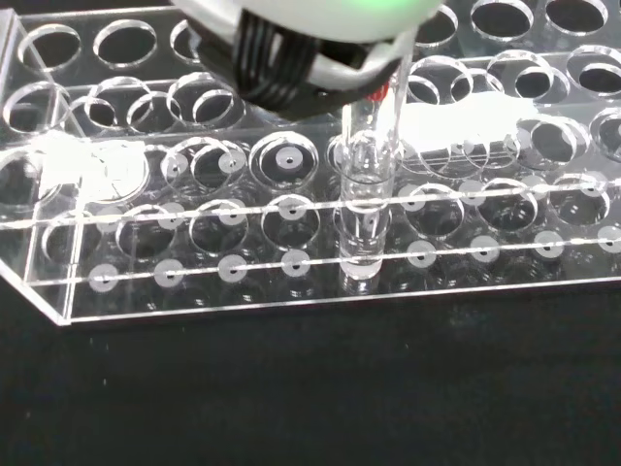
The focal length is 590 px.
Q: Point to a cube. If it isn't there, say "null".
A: null
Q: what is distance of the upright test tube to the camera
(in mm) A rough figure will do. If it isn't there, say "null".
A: Around 176 mm.
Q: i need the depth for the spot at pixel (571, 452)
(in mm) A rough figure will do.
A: Around 199 mm.
